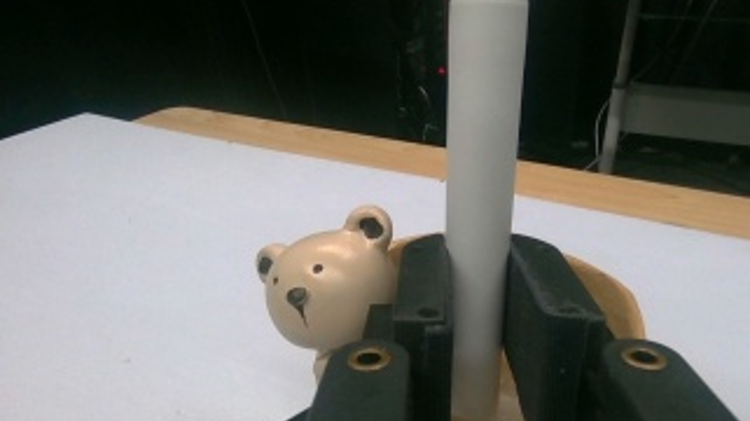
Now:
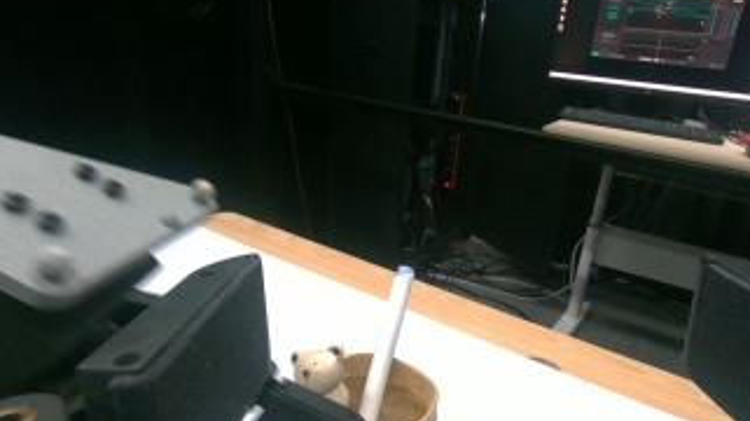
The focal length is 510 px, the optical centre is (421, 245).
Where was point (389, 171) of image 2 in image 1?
[375, 58]
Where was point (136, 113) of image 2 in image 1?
[55, 21]
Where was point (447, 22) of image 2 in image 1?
out of view
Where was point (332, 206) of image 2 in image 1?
[318, 110]
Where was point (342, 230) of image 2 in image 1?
hidden
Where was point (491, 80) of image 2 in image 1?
out of view
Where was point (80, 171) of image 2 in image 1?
moved
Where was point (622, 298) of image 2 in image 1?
[652, 167]
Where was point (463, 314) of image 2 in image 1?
[530, 181]
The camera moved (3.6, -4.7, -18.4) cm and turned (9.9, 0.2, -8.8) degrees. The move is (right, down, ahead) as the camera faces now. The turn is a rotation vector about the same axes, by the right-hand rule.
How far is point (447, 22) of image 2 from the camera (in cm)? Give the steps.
In image 1: out of view, so can't triangulate
Depth: about 211.2 cm
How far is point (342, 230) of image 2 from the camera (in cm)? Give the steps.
In image 1: hidden, so can't triangulate
Depth: about 177.8 cm
